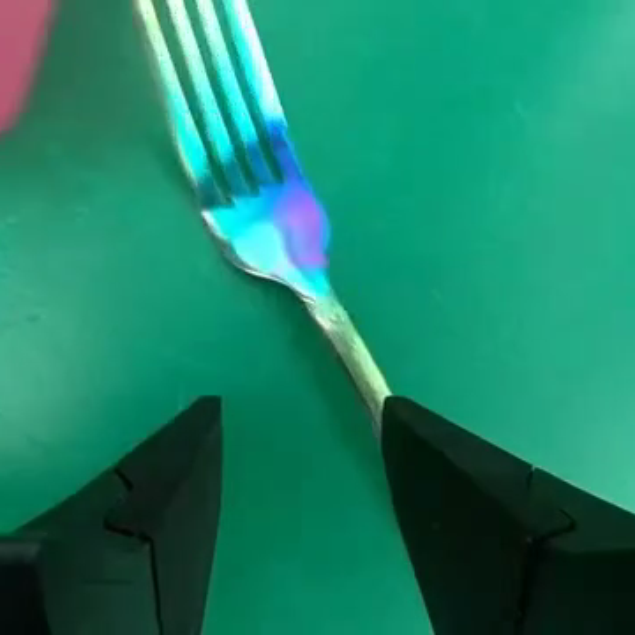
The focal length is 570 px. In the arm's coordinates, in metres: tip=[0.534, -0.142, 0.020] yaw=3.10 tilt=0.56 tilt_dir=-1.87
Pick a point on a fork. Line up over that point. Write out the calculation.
Fork: at (263, 210)
Where the gripper would land: (290, 423)
Error right in the picture ≈ -0.007 m
Error up in the picture ≈ 0.045 m
Picture right, in the arm's axes = (cos(yaw), sin(yaw)) = (cos(3.10), sin(3.10)) = (-0.999, 0.042)
Picture up, in the arm's axes = (-sin(yaw), cos(yaw)) = (-0.042, -0.999)
Move = error right × picture right + error up × picture up = -0.007 × (-0.999, 0.042) + 0.045 × (-0.042, -0.999) = (0.005, -0.045) m
New position = tip + move = (0.534, -0.142) + (0.005, -0.045) = (0.539, -0.187) m
Length of the move = √(0.005² + (-0.045)²) = 0.045 m
Lined up to begin with (within 0.02 m)? 0.045 ≥ 0.02, so no
